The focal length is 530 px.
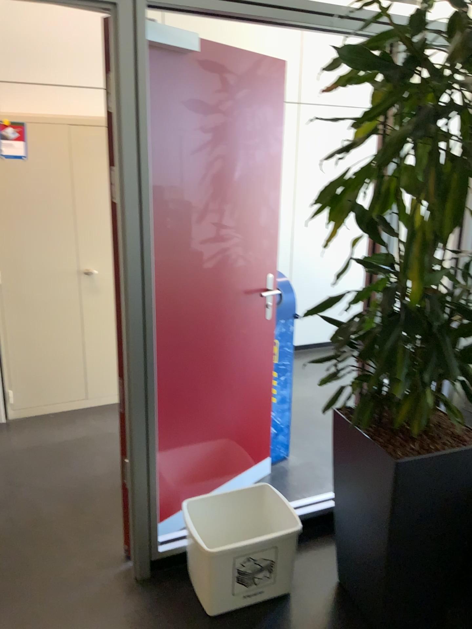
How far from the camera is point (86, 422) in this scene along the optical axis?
3.42 metres

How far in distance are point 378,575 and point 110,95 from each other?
1884 mm

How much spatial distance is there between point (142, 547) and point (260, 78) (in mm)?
2029

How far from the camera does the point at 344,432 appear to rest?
6.44ft

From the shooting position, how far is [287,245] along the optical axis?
468 cm

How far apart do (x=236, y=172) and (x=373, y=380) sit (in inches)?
43.7

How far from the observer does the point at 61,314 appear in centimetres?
344

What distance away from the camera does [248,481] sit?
8.83 feet

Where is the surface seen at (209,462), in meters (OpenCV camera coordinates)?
(-0.12, 0.73, 2.49)

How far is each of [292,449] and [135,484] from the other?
1334 millimetres

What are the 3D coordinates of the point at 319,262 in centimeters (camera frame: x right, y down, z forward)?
(75, -40, 467)

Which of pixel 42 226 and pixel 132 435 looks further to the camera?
pixel 42 226

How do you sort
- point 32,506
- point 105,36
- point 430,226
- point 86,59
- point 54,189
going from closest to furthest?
point 430,226 → point 105,36 → point 32,506 → point 54,189 → point 86,59

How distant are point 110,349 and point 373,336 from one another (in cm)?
244

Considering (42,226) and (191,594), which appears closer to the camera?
(191,594)

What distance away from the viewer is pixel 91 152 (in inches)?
129

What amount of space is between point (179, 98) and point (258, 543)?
167cm

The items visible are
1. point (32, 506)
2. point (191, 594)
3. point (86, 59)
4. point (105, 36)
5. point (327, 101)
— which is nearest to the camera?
point (105, 36)

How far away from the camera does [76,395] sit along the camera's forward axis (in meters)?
3.62

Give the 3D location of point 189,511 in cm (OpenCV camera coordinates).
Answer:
(-18, 82, 212)

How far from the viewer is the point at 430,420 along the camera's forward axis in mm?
1656

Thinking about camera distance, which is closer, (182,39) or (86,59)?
(182,39)

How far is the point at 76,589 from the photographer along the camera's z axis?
2.07 meters
